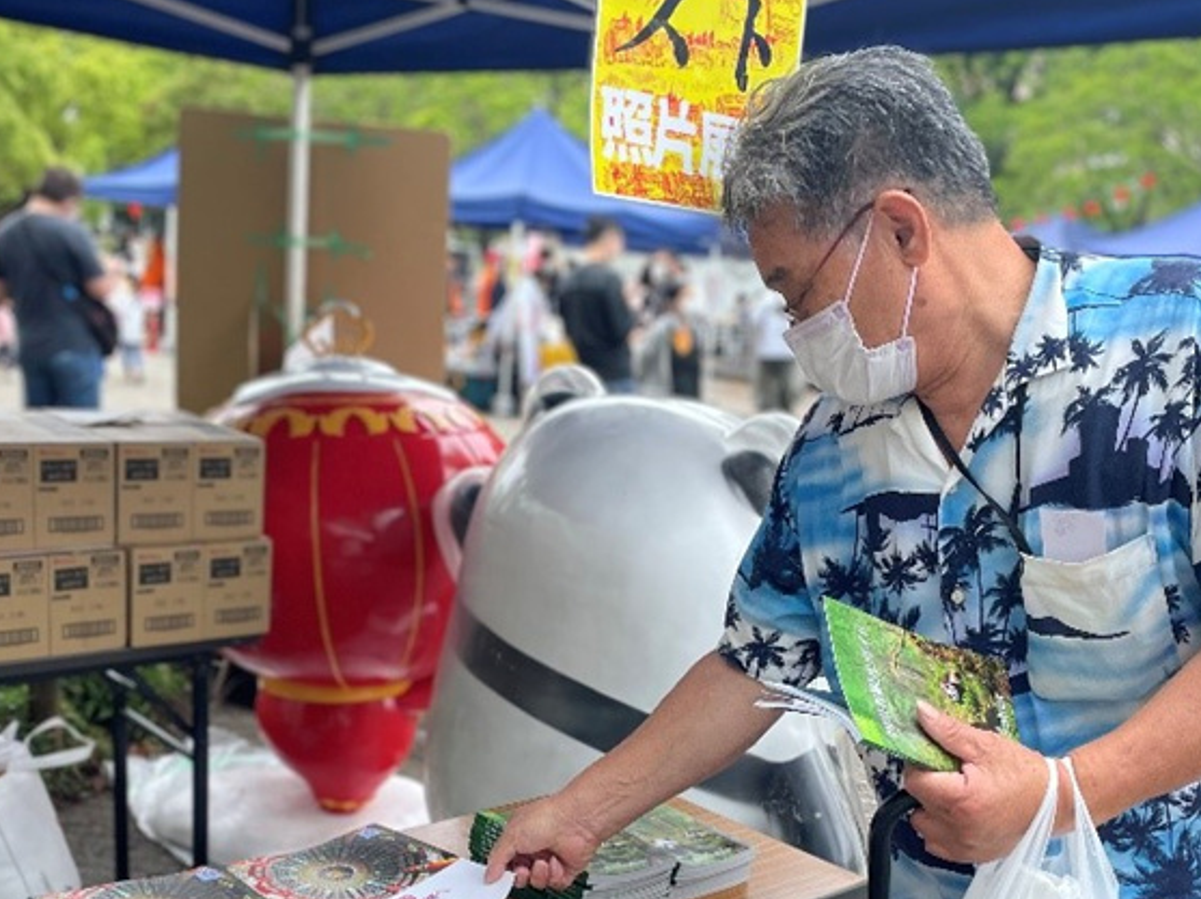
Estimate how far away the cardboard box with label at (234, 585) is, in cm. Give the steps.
Edges: (235, 541), (235, 645)
True size ≈ 24.8 cm
Size in pixels = 645 − 541 = 104 px
Focal length ≈ 1490 px
Distance = focal length × true size ÷ size in pixels = 1490 × 24.8 ÷ 104 = 355.3 cm
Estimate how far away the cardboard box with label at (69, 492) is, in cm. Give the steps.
Edges: (83, 433), (83, 550)
True size ≈ 25.5 cm
Size in pixels = 550 − 433 = 117 px
Distance = focal length × true size ÷ size in pixels = 1490 × 25.5 ÷ 117 = 324.7 cm
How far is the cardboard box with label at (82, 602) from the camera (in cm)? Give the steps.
Edges: (87, 552), (87, 653)
True size ≈ 22.6 cm
Size in pixels = 653 − 552 = 101 px
Distance = focal length × true size ÷ size in pixels = 1490 × 22.6 ÷ 101 = 333.4 cm
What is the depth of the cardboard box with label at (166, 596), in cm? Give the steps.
Edges: (166, 546), (166, 646)
True size ≈ 23.1 cm
Size in pixels = 646 − 546 = 100 px
Distance = focal length × true size ÷ size in pixels = 1490 × 23.1 ÷ 100 = 344.2 cm
